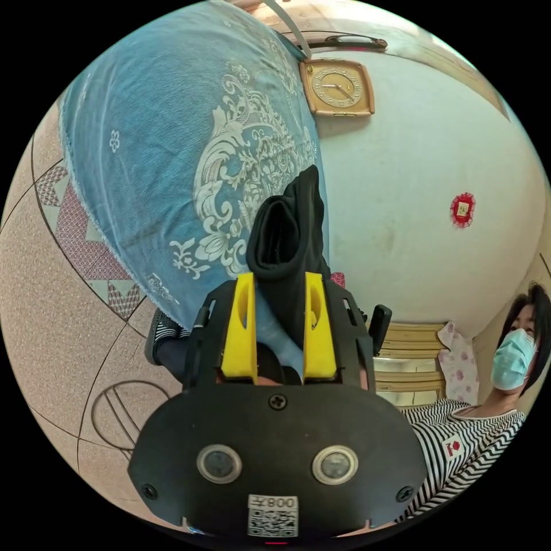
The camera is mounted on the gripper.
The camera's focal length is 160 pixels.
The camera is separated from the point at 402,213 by 40 inches.
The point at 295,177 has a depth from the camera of 18 inches.
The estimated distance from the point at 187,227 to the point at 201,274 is 3 inches.
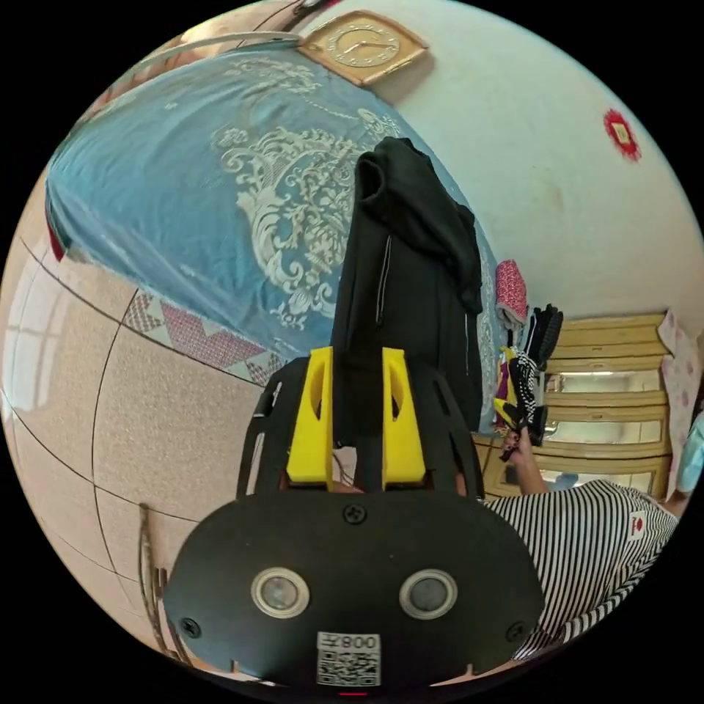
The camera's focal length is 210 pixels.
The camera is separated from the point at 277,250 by 10 inches.
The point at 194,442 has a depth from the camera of 26 inches.
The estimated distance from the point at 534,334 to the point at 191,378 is 84 inches.
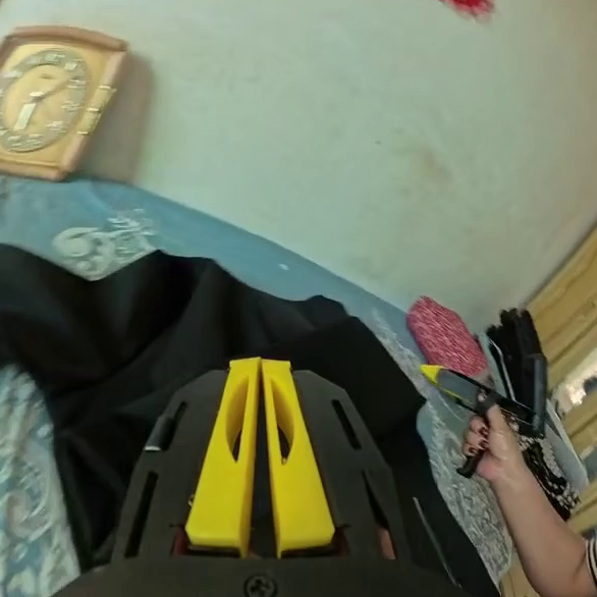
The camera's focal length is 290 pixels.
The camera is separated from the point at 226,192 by 34 inches.
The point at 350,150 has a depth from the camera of 36 inches.
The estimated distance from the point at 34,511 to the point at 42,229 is 20 inches.
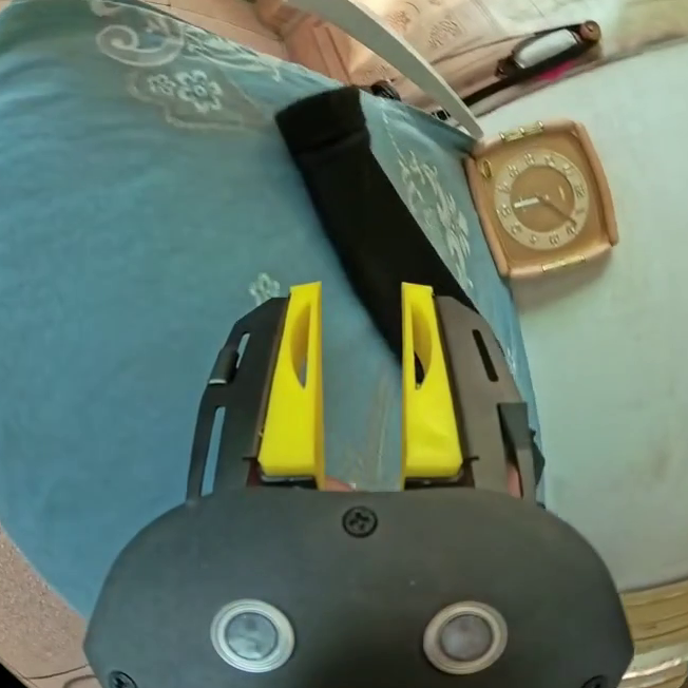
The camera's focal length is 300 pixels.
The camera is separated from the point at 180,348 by 6 inches.
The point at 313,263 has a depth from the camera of 10 inches.
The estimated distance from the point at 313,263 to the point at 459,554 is 9 inches.
